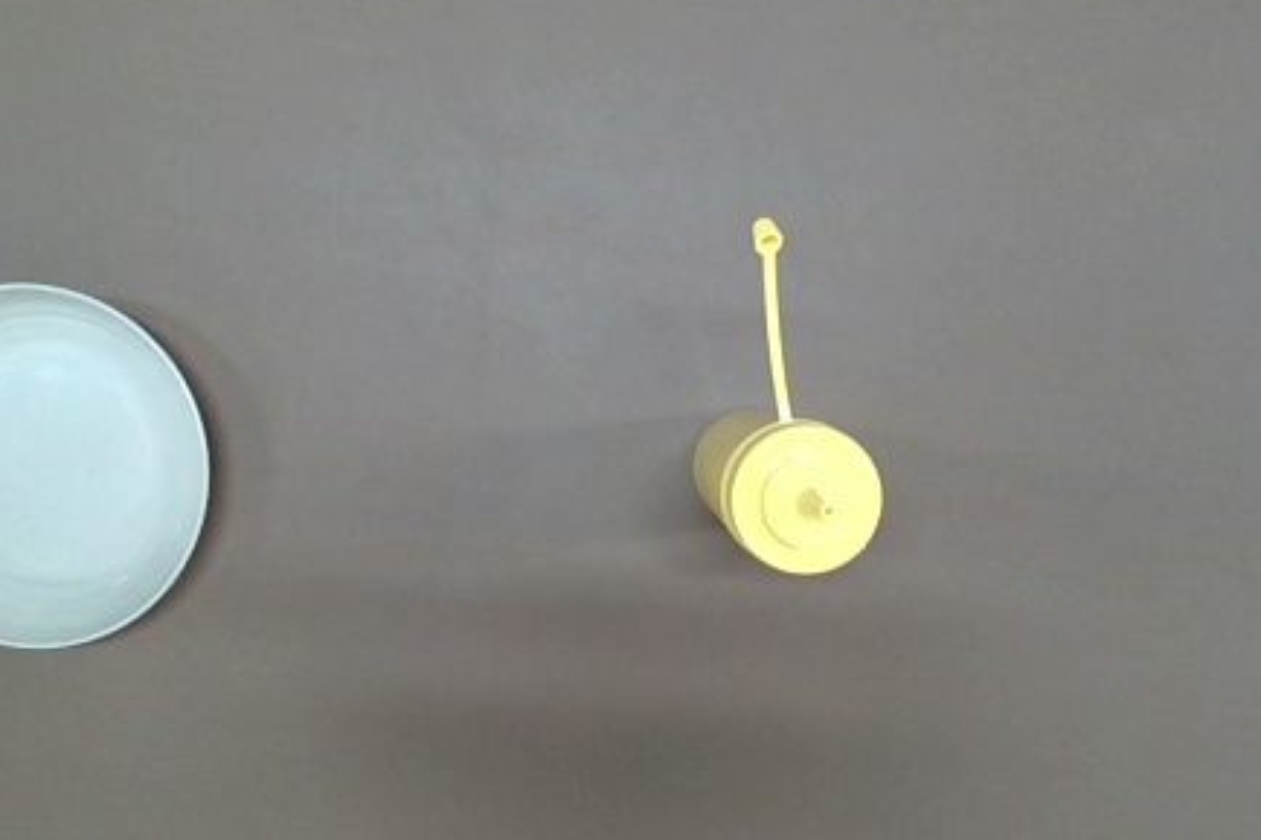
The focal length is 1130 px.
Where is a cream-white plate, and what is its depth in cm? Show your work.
Location: (27, 440)
Edges: (29, 286), (29, 646)
Apparent span = 646 - 286 = 360 px
Physical span ~ 19.7 cm
Depth = focal length * physical span / apparent span = 1130 * 19.7 / 360 = 61.8 cm
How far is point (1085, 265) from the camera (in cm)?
60.3
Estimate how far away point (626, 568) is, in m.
0.625
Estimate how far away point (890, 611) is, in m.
0.623
